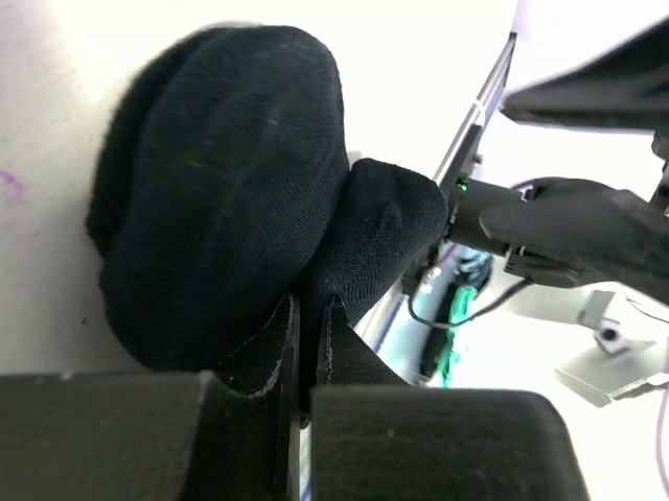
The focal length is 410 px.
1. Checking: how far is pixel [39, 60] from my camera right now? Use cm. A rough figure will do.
around 6cm
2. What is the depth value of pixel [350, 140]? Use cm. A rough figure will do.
around 16cm
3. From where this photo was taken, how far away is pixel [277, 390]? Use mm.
around 68mm
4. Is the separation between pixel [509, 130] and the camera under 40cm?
no
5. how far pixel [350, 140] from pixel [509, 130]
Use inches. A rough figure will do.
around 22in
